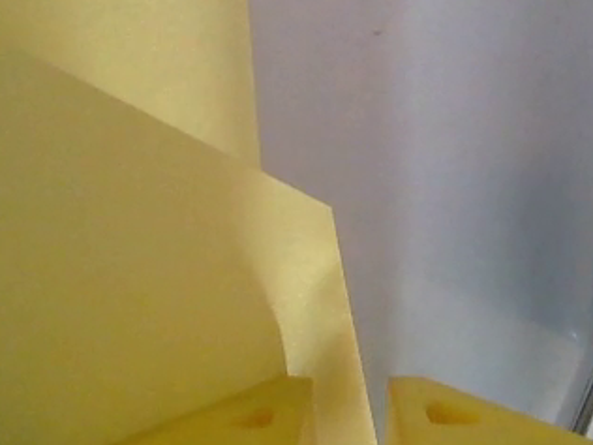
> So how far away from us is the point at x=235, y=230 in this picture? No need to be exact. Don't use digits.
Ten centimetres.
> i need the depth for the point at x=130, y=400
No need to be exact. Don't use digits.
Nine centimetres.
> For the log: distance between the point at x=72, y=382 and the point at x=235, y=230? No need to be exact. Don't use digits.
Three centimetres.
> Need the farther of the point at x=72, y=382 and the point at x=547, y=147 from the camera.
The point at x=547, y=147.
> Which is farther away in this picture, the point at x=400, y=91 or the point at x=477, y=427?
The point at x=400, y=91.
